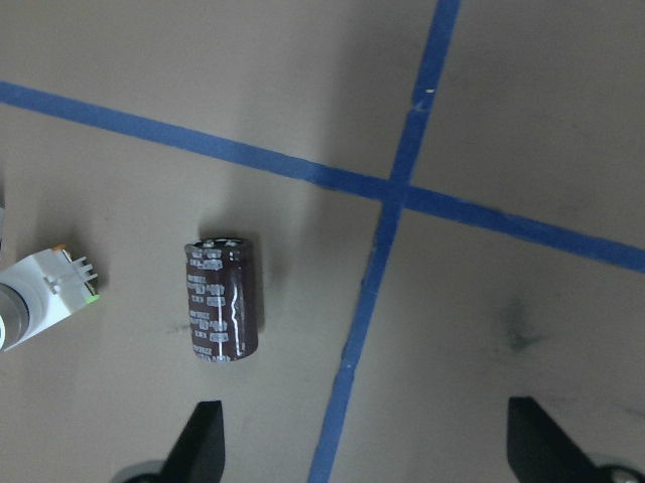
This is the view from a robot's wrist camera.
Operator: What distance is the capacitor at <220, 264> from the robot's fingertips? (Unit: centimetres)
Robot: 8.6
